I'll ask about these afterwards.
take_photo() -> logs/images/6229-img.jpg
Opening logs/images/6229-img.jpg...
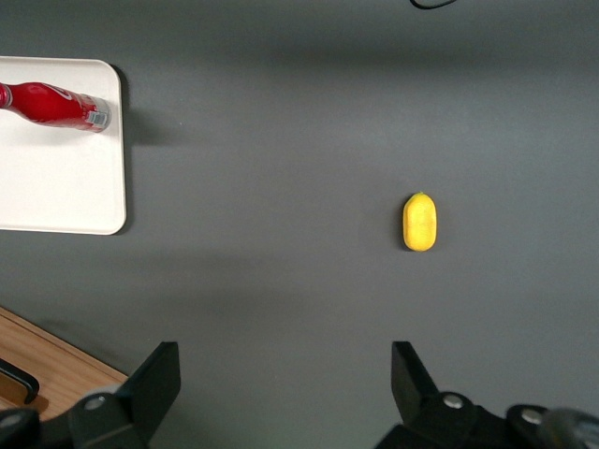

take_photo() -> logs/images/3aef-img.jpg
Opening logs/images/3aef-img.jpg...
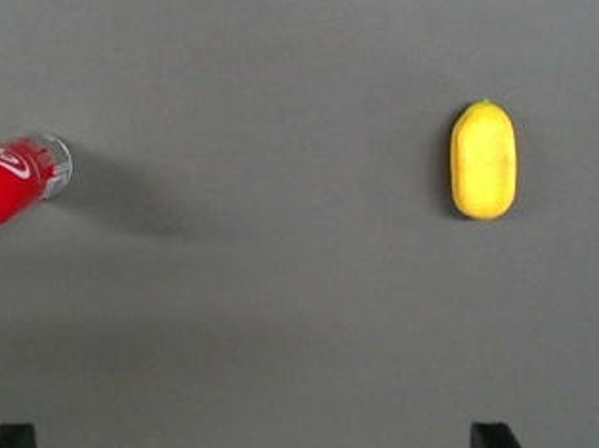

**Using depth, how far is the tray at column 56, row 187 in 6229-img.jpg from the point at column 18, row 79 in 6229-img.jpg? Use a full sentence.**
Between the tray at column 56, row 187 in 6229-img.jpg and the point at column 18, row 79 in 6229-img.jpg, the distance is 6.7in.

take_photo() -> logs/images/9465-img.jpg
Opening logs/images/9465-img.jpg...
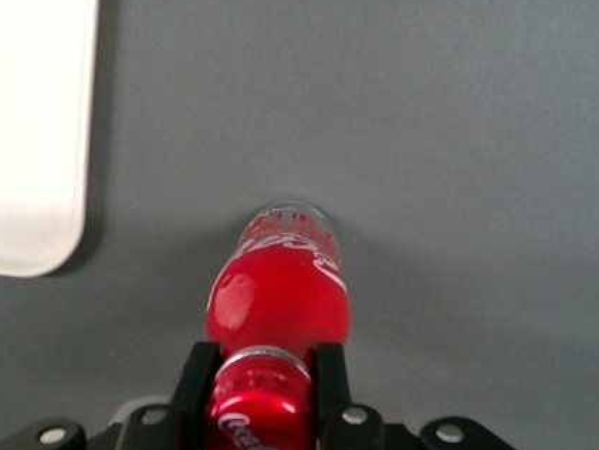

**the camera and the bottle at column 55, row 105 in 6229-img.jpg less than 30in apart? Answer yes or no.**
Yes.

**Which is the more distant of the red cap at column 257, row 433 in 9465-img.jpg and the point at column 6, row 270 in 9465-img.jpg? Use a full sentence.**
Of the red cap at column 257, row 433 in 9465-img.jpg and the point at column 6, row 270 in 9465-img.jpg, the more distant from the viewpoint is the point at column 6, row 270 in 9465-img.jpg.

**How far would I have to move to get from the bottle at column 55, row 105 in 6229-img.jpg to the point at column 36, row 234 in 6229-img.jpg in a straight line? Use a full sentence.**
From the bottle at column 55, row 105 in 6229-img.jpg to the point at column 36, row 234 in 6229-img.jpg it is 10.1in.

